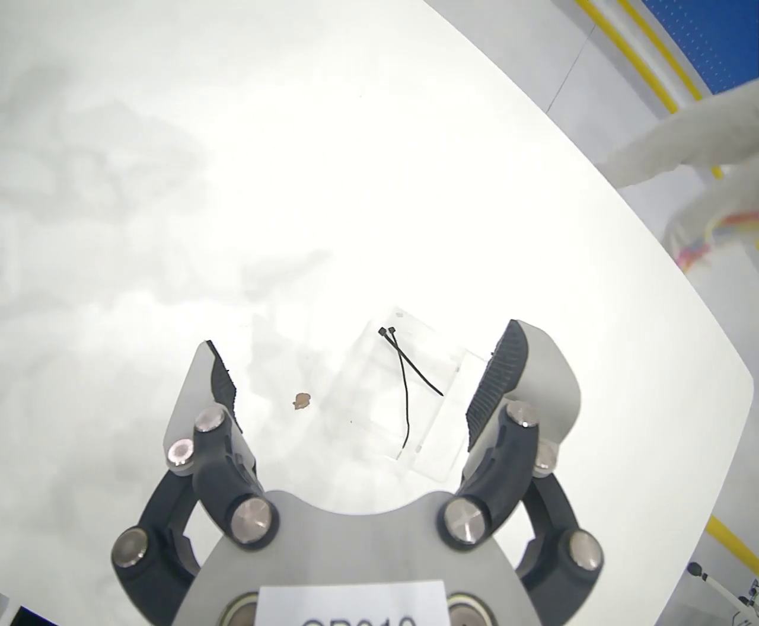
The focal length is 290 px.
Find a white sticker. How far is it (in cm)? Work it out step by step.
Location: (420, 603)
Edge pixels: (258, 603), (446, 603)
Size in pixels = 446 - 258 = 188 px
Actual size ≈ 3.3 cm
Distance from the camera = focal length · actual size / size in pixels = 290 · 3.3 / 188 = 5.1 cm
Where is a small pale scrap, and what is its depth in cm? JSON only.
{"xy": [304, 398], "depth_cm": 21.8}
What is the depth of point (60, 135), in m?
0.185
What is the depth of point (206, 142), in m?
0.208
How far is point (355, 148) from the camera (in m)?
0.234
